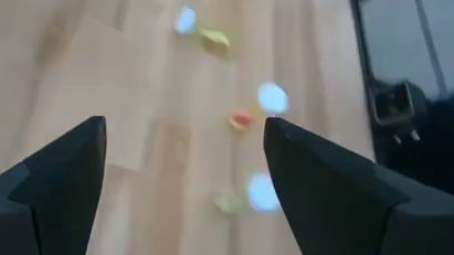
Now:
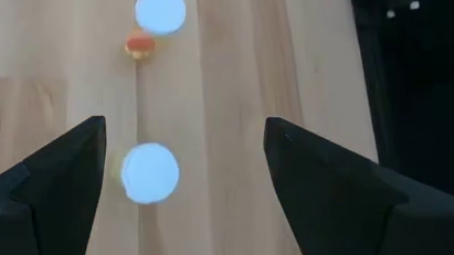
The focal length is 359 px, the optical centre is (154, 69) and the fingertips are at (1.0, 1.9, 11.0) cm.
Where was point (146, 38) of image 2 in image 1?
[247, 115]
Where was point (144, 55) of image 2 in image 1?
[241, 127]
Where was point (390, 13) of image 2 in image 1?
[398, 141]
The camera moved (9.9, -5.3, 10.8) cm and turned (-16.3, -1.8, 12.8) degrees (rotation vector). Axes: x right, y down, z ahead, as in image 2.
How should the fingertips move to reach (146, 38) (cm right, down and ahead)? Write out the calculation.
Match in image 1: (247, 115)
Lens distortion: small
With the camera's turn undone = (247, 115) rotated by (16.3, 1.8, -12.8) degrees = (257, -11)
Parallax in x = 257 - 146 = 111 px
Pixels from centre = 257 - 154 = 103 px
Depth = (focal length * move right - pixels from centre * move ahead) / parallax = (359 * 9.9 - 103 * 10.8) / 111 = (3554.1 - 1112.4) / 111 = 2441.7 / 111 = 22.0 cm
Right of the camera = (x - centre x) * depth / focal length = (146 - 154) * 22.0 / 359 = -0.5 cm
Down from the camera = (y - centre y) * depth / focal length = (38 - 69) * 22.0 / 359 = -1.9 cm
From the fingertips = (right, down, depth) - fingertips = (-0.5, -1.9, 22.0) - (1.0, 1.9, 11.0) = (-1.5, -3.8, 11.0) cm
Would the fingertips close on that exact spot? no
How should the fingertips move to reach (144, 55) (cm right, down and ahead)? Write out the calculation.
Match in image 1: (241, 127)
Lens distortion: small
With the camera's turn undone = (241, 127) rotated by (16.3, 1.8, -12.8) degrees = (253, 3)
Parallax in x = 253 - 144 = 109 px
Pixels from centre = 253 - 154 = 99 px
Depth = (focal length * move right - pixels from centre * move ahead) / parallax = (359 * 9.9 - 99 * 10.8) / 109 = (3554.1 - 1069.2) / 109 = 2484.9 / 109 = 22.8 cm
Right of the camera = (x - centre x) * depth / focal length = (144 - 154) * 22.8 / 359 = -0.6 cm
Down from the camera = (y - centre y) * depth / focal length = (55 - 69) * 22.8 / 359 = -0.9 cm
From the fingertips = (right, down, depth) - fingertips = (-0.6, -0.9, 22.8) - (1.0, 1.9, 11.0) = (-1.6, -2.8, 11.8) cm
Would the fingertips close on that exact spot? no
